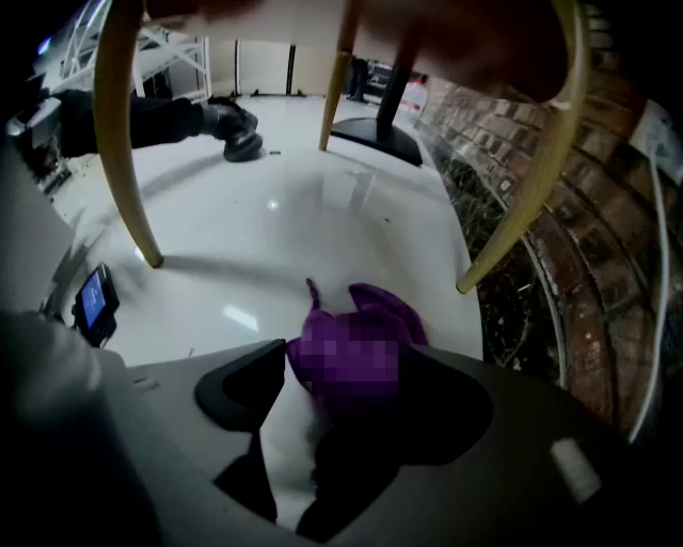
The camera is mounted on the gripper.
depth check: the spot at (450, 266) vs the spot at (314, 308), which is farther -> Probably the spot at (450, 266).
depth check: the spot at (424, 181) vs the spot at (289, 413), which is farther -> Probably the spot at (424, 181).
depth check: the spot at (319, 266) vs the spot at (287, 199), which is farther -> Probably the spot at (287, 199).
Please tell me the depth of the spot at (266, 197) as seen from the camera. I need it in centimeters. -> Maybe 24.2cm.
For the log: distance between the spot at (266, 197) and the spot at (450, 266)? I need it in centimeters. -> About 31.6cm apart.
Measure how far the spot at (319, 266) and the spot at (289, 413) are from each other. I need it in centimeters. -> roughly 16.3cm
